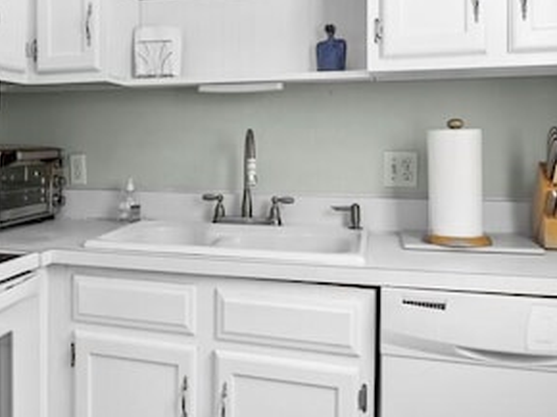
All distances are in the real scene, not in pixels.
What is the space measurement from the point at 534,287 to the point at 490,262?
0.51 feet

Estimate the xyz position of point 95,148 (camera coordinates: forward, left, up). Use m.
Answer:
(2.49, 0.72, 0.23)

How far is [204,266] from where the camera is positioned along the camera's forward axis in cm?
175

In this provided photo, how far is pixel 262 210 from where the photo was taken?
2.36 m

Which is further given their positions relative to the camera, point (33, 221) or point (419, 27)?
point (33, 221)

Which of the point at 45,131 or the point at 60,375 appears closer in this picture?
the point at 60,375

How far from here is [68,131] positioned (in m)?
2.51

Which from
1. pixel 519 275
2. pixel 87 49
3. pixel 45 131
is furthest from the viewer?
pixel 45 131

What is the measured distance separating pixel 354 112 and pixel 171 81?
63 centimetres

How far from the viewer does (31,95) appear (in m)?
2.52

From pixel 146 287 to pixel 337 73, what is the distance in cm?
85

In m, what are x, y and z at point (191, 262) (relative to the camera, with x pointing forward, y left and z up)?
(1.76, 0.24, -0.14)

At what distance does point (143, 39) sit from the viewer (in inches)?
87.1

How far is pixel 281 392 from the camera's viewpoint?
1764 mm

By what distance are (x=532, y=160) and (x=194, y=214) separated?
1.12 m

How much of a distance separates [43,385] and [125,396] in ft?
0.81

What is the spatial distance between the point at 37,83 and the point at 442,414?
154cm

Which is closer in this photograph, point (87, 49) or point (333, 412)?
point (333, 412)

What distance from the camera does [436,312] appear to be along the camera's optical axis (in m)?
1.68

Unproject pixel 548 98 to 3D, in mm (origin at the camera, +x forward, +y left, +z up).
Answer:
(2201, -822, 352)

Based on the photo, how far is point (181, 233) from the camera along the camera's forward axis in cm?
234

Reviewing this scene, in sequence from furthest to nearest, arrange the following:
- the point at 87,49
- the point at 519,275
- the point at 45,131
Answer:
the point at 45,131, the point at 87,49, the point at 519,275

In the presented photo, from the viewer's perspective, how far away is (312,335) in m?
1.73
